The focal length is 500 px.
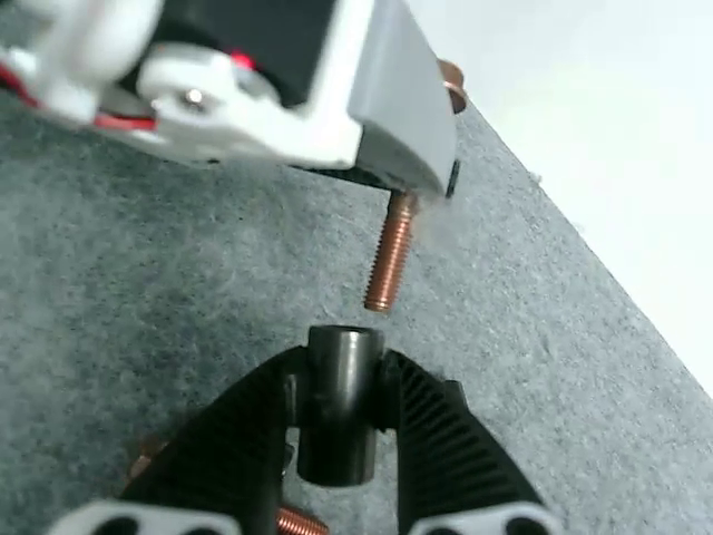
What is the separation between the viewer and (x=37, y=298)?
0.178 metres

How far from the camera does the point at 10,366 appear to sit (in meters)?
0.162

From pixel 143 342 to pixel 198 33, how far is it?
6.12 inches

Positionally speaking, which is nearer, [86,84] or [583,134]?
[86,84]

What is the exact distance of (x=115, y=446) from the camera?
16.4 centimetres

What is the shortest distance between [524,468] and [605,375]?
125 millimetres

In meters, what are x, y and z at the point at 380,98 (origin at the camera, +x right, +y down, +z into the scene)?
(0.002, -0.027, 0.081)

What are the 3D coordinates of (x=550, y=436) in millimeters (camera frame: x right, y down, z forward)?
(99, 92, 276)

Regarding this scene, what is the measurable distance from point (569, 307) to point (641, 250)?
0.107 meters

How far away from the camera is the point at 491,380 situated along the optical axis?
27.7 centimetres

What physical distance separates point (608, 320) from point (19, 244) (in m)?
0.377

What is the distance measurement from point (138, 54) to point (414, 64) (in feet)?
0.155

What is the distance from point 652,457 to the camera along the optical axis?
12.37 inches

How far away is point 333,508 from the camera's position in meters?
0.190

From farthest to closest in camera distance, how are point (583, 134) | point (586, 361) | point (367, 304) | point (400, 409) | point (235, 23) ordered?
point (583, 134) > point (586, 361) > point (367, 304) > point (400, 409) > point (235, 23)

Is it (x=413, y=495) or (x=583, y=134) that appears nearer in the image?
(x=413, y=495)

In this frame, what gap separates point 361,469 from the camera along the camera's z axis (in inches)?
4.62

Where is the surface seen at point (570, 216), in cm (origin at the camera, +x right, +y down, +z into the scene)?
(18.4, -4.6, 45.9)

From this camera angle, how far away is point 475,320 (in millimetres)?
301

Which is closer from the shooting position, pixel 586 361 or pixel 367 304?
pixel 367 304

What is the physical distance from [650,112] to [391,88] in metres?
0.406

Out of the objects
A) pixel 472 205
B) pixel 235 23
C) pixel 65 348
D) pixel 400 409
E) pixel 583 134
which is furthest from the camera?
pixel 583 134

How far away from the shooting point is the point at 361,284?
267mm
